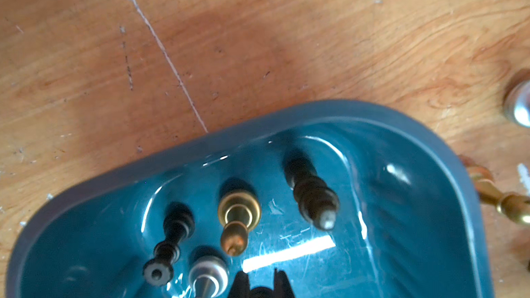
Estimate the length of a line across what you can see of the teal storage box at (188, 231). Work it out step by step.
Real size ≈ 14.6 cm
Opposite edges: (22, 231), (484, 231)
Apparent size = 484 − 22 = 462 px
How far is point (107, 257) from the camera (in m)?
0.114
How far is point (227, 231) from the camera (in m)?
0.106
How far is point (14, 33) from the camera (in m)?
0.123
